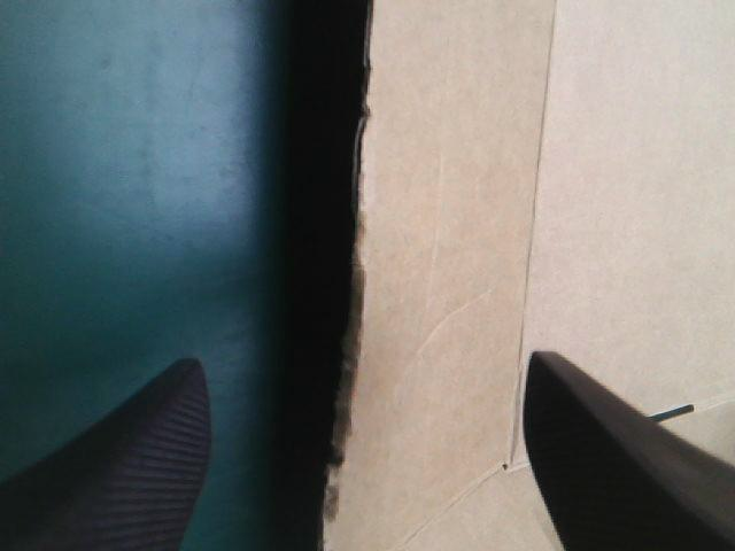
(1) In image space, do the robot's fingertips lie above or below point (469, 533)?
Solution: In the 2D image, the robot's fingertips are above point (469, 533).
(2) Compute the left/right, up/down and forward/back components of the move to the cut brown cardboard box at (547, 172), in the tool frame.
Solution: It's 6.7 centimetres to the right, 2.4 centimetres up and 10.3 centimetres forward.
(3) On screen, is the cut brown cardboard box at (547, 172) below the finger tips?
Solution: No.
